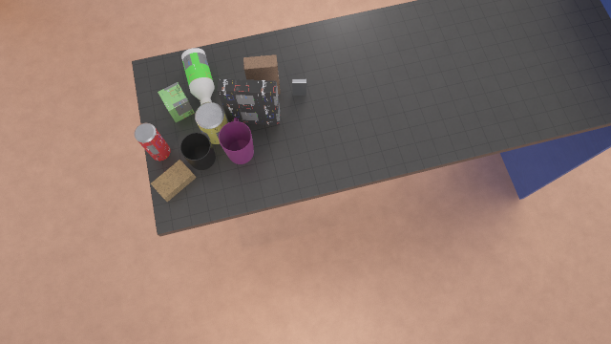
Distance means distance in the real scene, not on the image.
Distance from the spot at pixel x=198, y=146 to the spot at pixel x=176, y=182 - 0.124 meters
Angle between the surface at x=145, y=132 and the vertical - 90 deg
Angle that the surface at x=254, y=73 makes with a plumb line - 1 deg
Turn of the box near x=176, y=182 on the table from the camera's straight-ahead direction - 46 deg
